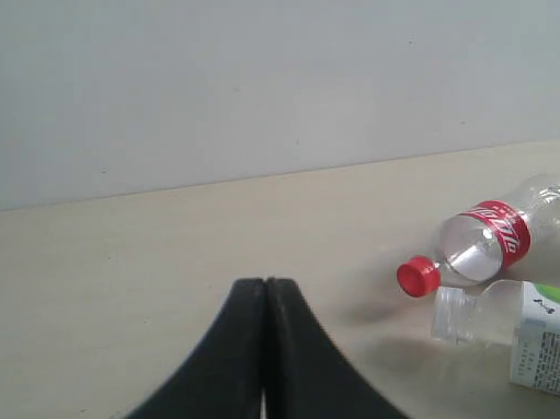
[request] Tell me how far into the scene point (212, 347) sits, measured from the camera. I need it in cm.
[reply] 8.7 cm.
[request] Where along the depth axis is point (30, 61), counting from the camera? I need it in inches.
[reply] 22.8 in.
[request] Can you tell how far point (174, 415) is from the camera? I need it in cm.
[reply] 6.9 cm.
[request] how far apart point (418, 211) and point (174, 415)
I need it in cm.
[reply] 58.6 cm.
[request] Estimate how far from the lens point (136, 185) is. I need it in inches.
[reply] 27.1 in.
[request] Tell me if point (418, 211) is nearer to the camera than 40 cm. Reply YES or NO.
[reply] NO.
